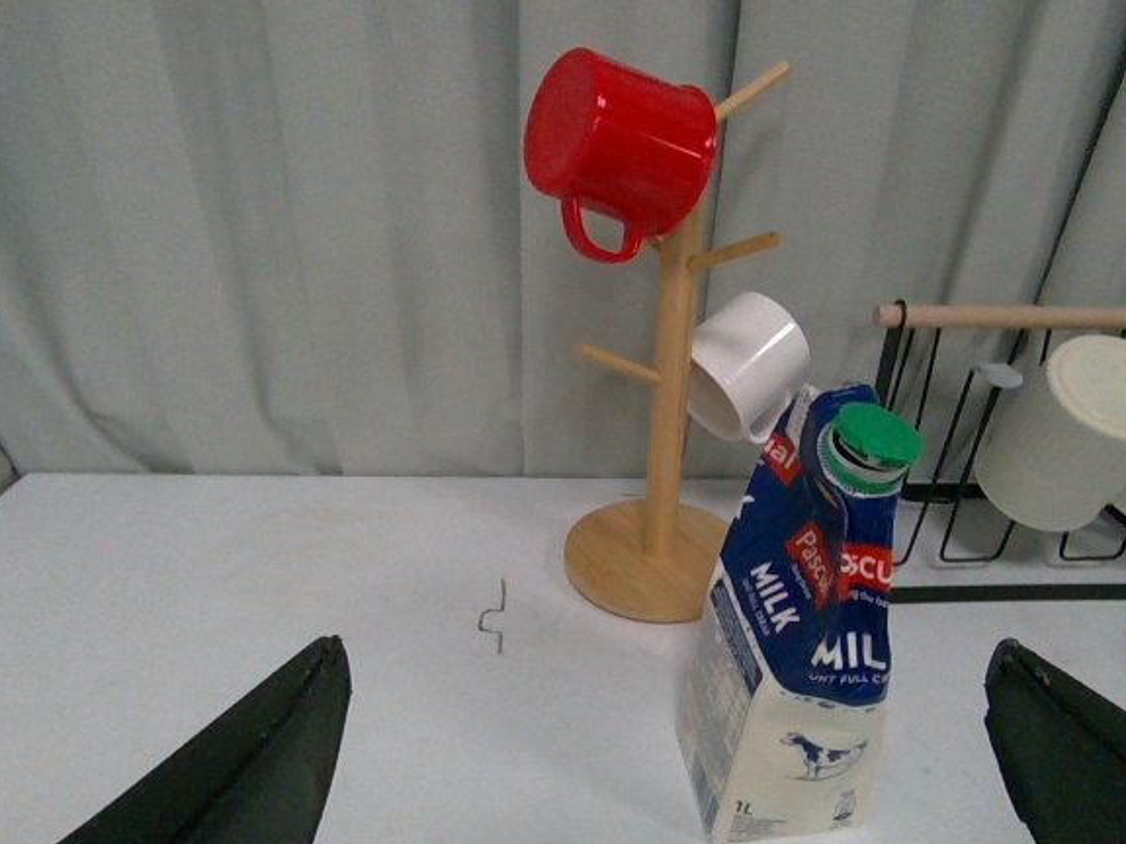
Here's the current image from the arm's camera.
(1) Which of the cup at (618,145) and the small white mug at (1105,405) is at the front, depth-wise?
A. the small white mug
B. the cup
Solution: B
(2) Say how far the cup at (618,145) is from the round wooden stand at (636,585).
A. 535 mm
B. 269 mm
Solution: B
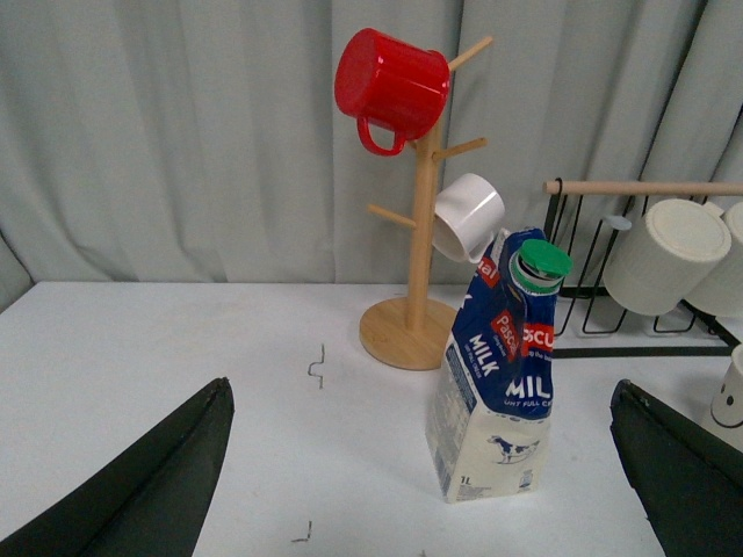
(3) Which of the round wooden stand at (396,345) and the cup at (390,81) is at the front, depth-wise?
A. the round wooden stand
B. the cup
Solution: B
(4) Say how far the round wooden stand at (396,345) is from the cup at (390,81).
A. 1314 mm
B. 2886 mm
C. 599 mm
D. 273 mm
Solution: D
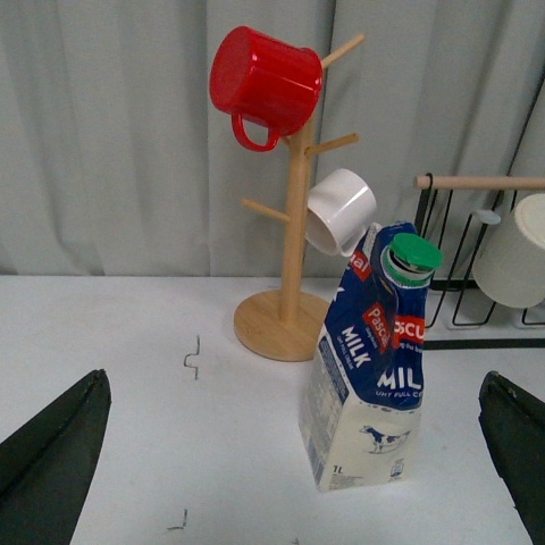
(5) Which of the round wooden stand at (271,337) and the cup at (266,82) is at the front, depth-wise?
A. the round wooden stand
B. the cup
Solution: B
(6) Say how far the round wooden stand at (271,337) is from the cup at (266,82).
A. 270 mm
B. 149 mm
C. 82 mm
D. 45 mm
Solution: A
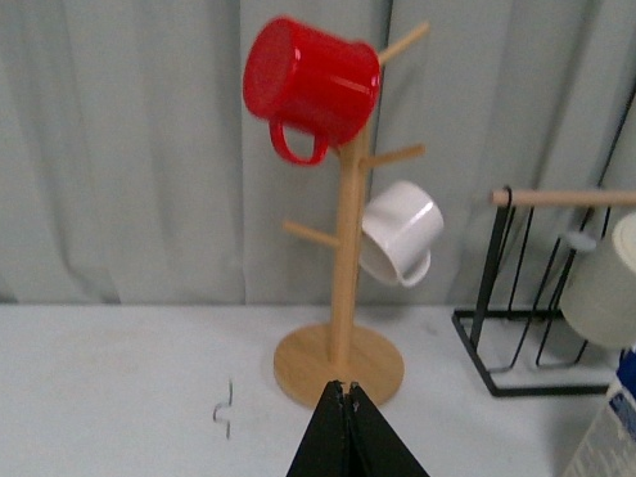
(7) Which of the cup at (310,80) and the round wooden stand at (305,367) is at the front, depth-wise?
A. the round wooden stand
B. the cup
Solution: B
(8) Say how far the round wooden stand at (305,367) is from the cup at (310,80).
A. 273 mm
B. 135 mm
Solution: A
